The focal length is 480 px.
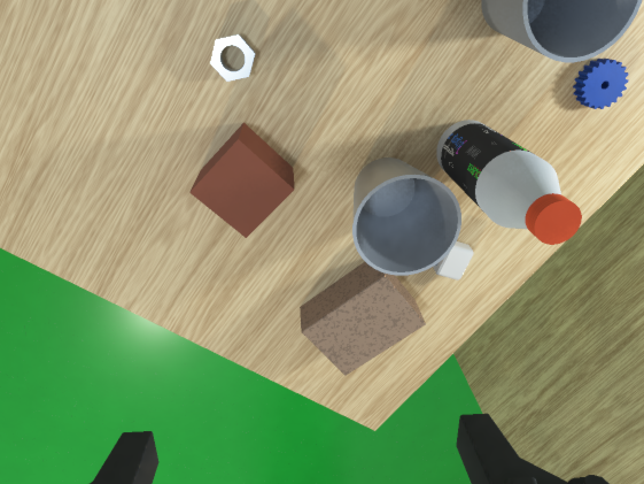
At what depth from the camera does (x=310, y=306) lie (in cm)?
50.9

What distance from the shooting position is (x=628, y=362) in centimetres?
71.7

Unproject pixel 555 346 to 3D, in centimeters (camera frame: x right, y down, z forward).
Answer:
(40.7, 18.3, 84.1)

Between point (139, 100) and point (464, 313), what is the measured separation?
397 mm

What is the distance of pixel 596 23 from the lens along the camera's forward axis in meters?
0.346

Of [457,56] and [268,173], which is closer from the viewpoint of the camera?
[268,173]

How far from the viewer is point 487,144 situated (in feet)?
1.247

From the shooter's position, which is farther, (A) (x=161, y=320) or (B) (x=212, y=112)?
(A) (x=161, y=320)

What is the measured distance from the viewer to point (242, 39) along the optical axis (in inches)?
15.38

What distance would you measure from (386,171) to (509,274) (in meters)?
0.218

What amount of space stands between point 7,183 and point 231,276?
0.726 feet

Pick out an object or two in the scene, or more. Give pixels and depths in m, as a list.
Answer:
- gear (600, 83): 0.428 m
- cube (243, 181): 0.395 m
- box (359, 317): 0.479 m
- bottle (507, 182): 0.333 m
- nut (223, 67): 0.397 m
- cup (403, 217): 0.470 m

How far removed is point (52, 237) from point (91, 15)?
20.8 cm

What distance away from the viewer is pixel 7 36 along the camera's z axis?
391mm

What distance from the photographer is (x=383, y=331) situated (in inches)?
19.22

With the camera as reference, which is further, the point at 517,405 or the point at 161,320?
the point at 517,405

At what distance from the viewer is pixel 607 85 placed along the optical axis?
431 millimetres

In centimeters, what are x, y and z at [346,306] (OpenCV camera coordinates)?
(2.4, 6.3, 47.2)
